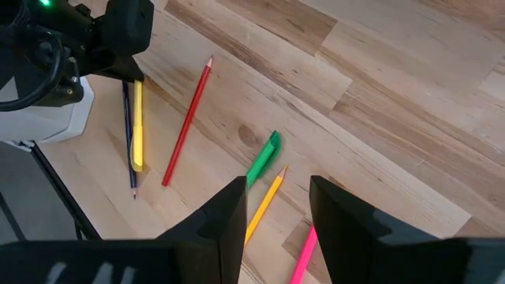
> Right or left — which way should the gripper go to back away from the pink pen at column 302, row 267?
Left.
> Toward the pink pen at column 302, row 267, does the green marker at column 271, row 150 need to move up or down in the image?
Down.
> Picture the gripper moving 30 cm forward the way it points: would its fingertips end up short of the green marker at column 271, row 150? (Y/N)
N.
